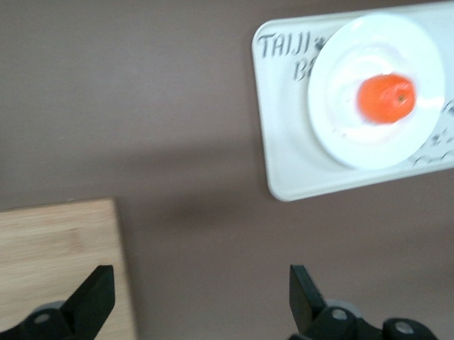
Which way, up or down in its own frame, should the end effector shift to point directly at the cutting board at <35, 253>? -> down
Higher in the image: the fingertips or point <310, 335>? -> the fingertips
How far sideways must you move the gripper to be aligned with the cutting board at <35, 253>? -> 243 mm left
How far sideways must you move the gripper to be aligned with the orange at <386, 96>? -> 252 mm right
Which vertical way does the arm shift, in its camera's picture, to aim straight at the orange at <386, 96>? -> up
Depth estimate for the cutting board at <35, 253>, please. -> ~402 mm
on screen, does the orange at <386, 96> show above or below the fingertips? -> above
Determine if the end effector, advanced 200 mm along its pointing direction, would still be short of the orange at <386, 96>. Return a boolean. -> true
